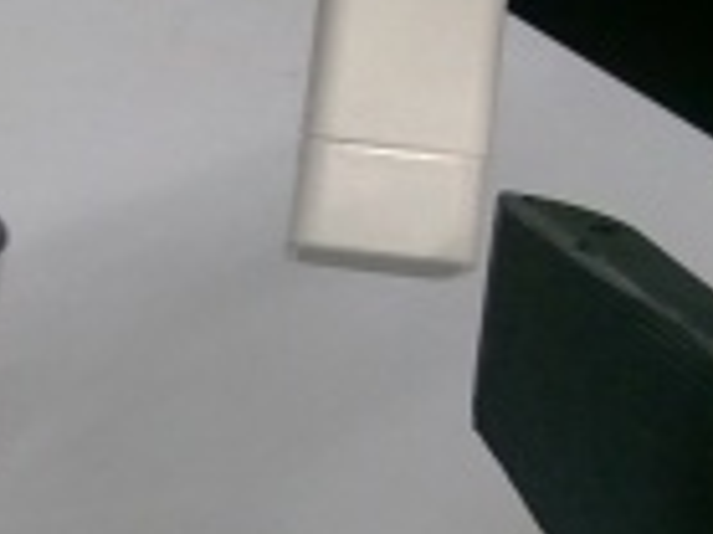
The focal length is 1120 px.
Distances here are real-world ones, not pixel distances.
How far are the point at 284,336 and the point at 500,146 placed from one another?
0.146 m

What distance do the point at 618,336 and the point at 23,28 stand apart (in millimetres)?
329

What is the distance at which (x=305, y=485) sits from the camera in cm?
26.7

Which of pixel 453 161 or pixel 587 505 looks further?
pixel 453 161

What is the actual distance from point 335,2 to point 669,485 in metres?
0.063

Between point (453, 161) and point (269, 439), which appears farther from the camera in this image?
point (269, 439)

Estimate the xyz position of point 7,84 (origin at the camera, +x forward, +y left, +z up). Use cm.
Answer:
(35.0, 11.3, 5.9)

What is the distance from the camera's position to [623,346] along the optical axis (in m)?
0.089

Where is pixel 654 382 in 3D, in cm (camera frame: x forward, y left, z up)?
(8.6, -2.1, -0.8)

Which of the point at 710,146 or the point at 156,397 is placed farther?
the point at 710,146

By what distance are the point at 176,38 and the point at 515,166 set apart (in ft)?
0.424

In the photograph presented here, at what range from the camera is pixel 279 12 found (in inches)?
17.33

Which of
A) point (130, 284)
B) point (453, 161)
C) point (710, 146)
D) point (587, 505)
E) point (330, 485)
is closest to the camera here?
point (587, 505)

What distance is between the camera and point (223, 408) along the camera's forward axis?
27.7 centimetres

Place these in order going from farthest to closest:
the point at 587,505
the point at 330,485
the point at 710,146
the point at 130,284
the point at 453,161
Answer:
the point at 710,146, the point at 130,284, the point at 330,485, the point at 453,161, the point at 587,505

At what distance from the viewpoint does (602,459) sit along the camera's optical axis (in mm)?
91

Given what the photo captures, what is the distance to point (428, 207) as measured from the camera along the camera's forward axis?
12.3 centimetres

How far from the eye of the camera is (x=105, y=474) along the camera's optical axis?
9.83 inches

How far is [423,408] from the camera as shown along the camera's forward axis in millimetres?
301

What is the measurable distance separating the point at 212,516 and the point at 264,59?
0.678ft

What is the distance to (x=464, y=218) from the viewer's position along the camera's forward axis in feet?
0.406

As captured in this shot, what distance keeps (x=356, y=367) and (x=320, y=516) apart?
0.053 meters

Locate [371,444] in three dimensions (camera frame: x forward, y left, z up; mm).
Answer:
(285, -3, -44)
